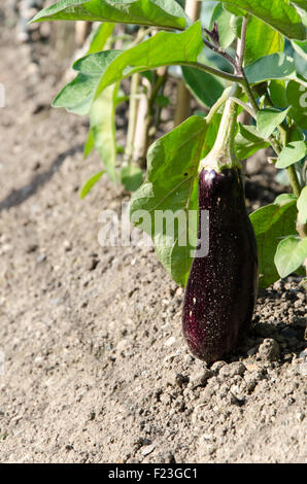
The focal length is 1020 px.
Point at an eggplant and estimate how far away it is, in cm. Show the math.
Position in the image: (224, 256)
Edge pixels: (215, 359), (230, 106)
Span in the image = sqrt((230 - 215)^2 + (359 - 106)^2) = 253 px
Actual span ≈ 23.9 cm
Distance from the camera = focal length * actual span / span in the image = 1020 * 23.9 / 253 = 96.4 cm
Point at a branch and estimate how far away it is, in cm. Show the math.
Position in the image: (242, 42)
Edge pixels: (239, 69), (246, 13)
Span in the image = sqrt((246 - 239)^2 + (69 - 13)^2) = 56 px
Actual span ≈ 5.1 cm
Distance from the camera = focal length * actual span / span in the image = 1020 * 5.1 / 56 = 92.9 cm
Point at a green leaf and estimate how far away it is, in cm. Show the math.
Position in the image: (173, 193)
Edge pixels: (169, 273), (179, 125)
Span in the image = sqrt((179 - 169)^2 + (273 - 125)^2) = 148 px
Actual span ≈ 14.4 cm
Distance from the camera = focal length * actual span / span in the image = 1020 * 14.4 / 148 = 99.2 cm
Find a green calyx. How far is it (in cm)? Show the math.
Position in the image: (225, 139)
Edge pixels: (217, 172), (237, 84)
Span in the image = sqrt((237 - 217)^2 + (172 - 84)^2) = 90 px
Actual span ≈ 8.1 cm
Distance from the camera = focal length * actual span / span in the image = 1020 * 8.1 / 90 = 91.8 cm
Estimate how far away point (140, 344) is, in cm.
107.8
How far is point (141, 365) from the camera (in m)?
1.04
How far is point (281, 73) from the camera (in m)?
0.89
